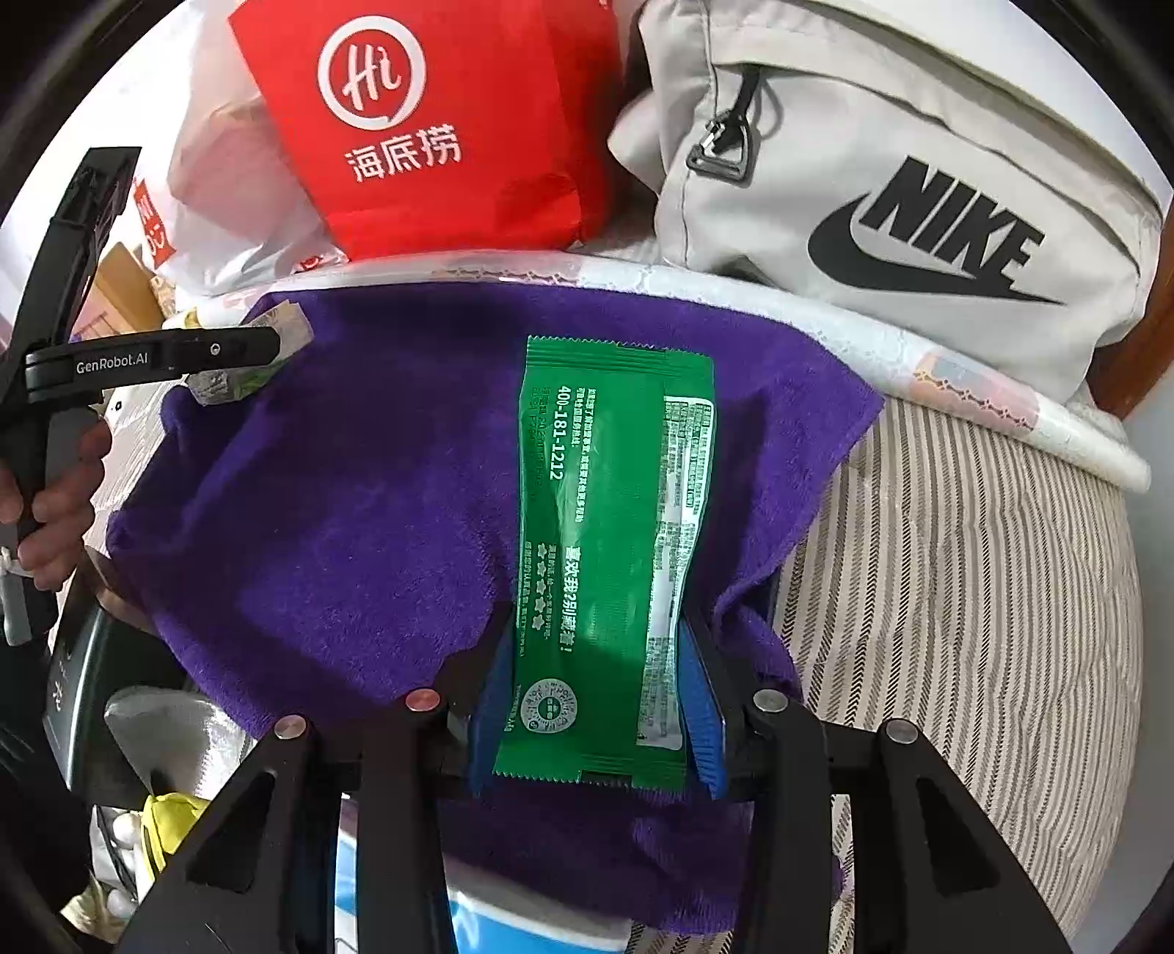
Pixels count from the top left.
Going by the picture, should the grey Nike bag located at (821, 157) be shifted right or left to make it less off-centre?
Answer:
left
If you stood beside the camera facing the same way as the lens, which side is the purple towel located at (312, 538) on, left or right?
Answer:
left
